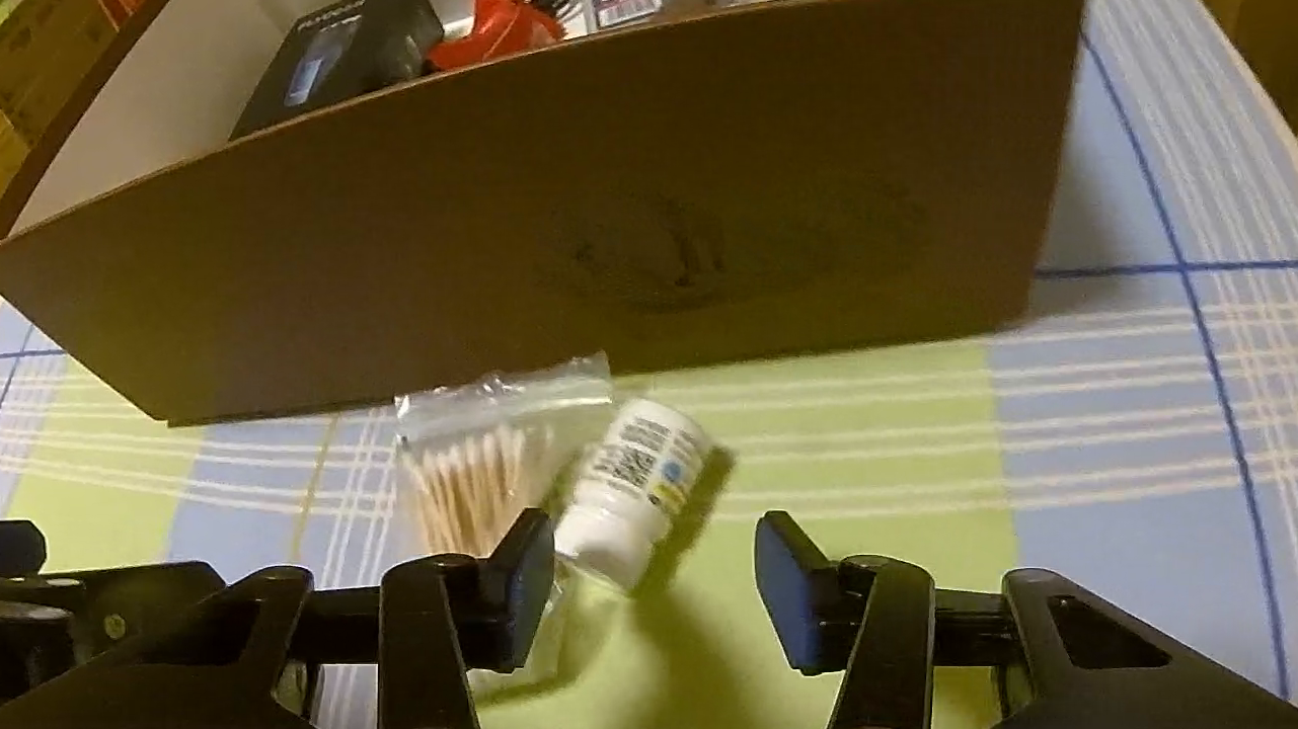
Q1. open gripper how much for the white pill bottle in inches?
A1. Roughly 1.1 inches.

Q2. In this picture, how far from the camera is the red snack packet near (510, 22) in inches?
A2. Roughly 12.2 inches.

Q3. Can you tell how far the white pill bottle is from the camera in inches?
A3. Roughly 7.6 inches.

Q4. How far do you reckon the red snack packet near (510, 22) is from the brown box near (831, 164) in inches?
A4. Roughly 8.2 inches.

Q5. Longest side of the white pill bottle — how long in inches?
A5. Roughly 1.9 inches.

